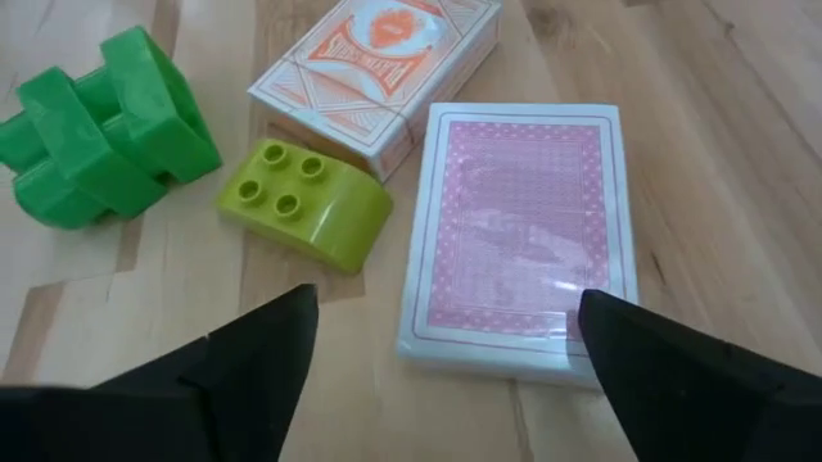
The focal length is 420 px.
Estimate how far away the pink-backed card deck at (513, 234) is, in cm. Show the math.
Actual size ≈ 6.4 cm
Opposite edges: (414, 221), (633, 251)
Apparent size = sqrt((633 - 414)^2 + (251 - 221)^2) = 221 px
Depth = focal length * actual size / apparent size = 420 * 6.4 / 221 = 12.2 cm
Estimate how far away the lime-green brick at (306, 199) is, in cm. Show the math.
Actual size ≈ 5.4 cm
Opposite edges: (239, 169), (378, 233)
Apparent size = sqrt((378 - 239)^2 + (233 - 169)^2) = 153 px
Depth = focal length * actual size / apparent size = 420 * 5.4 / 153 = 14.8 cm
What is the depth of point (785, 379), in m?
0.062
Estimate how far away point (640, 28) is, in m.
0.181
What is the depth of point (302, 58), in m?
0.173
